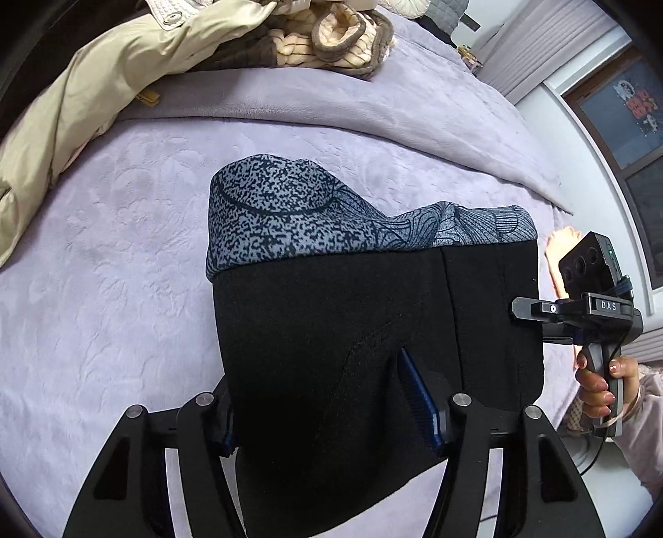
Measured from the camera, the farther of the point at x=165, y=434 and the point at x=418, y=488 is the point at x=418, y=488.
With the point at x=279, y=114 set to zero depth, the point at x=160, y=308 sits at -8.1 cm.
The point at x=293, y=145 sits 25.1 cm from the camera.
